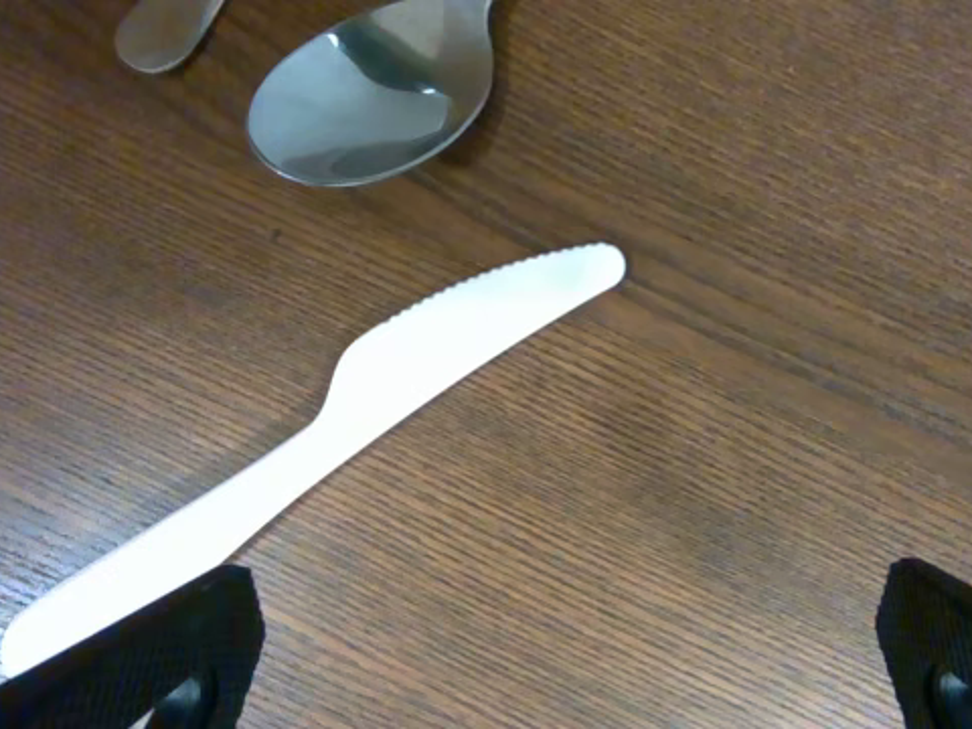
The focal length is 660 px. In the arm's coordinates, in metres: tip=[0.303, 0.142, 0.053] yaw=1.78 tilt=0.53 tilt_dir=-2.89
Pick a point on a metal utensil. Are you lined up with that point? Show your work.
Metal utensil: pixel (160, 31)
Where the gripper would land: (579, 524)
Gap right in the image ≈ -0.110 m
Gap up in the image ≈ 0.124 m
Image right, in the arm's axes = (cos(yaw), sin(yaw)) = (cos(1.78), sin(1.78)) = (-0.208, 0.978)
Image up, in the arm's axes = (-sin(yaw), cos(yaw)) = (-0.978, -0.208)
Move = gap right × image right + gap up × image up = -0.110 × (-0.208, 0.978) + 0.124 × (-0.978, -0.208) = (-0.098, -0.133) m
Target = tip + move = (0.303, 0.142) + (-0.098, -0.133) = (0.205, 0.009) m
Length of the move = √((-0.098)² + (-0.133)²) = 0.165 m
Lined up (within 0.02 m)? 0.165 ≥ 0.02, so no
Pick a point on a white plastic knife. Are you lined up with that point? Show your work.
White plastic knife: pixel (432, 345)
Where the gripper would land: (579, 524)
Gap right in the image ≈ -0.037 m
Gap up in the image ≈ 0.044 m
Image right, in the arm's axes = (cos(yaw), sin(yaw)) = (cos(1.78), sin(1.78)) = (-0.208, 0.978)
Image up, in the arm's axes = (-sin(yaw), cos(yaw)) = (-0.978, -0.208)
Move = gap right × image right + gap up × image up = -0.037 × (-0.208, 0.978) + 0.044 × (-0.978, -0.208) = (-0.035, -0.045) m
Target = tip + move = (0.303, 0.142) + (-0.035, -0.045) = (0.268, 0.097) m
Length of the move = √((-0.035)² + (-0.045)²) = 0.057 m
Lined up (within 0.02 m)? 0.057 ≥ 0.02, so no
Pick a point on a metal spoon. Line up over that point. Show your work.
Metal spoon: pixel (373, 98)
Where the gripper would land: (579, 524)
Gap right in the image ≈ -0.047 m
Gap up in the image ≈ 0.099 m
Image right, in the arm's axes = (cos(yaw), sin(yaw)) = (cos(1.78), sin(1.78)) = (-0.208, 0.978)
Image up, in the arm's axes = (-sin(yaw), cos(yaw)) = (-0.978, -0.208)
Move = gap right × image right + gap up × image up = -0.047 × (-0.208, 0.978) + 0.099 × (-0.978, -0.208) = (-0.087, -0.067) m
Target = tip + move = (0.303, 0.142) + (-0.087, -0.067) = (0.216, 0.075) m
Length of the move = √((-0.087)² + (-0.067)²) = 0.110 m
Lined up before the move (within 0.02 m)? 0.110 ≥ 0.02, so no
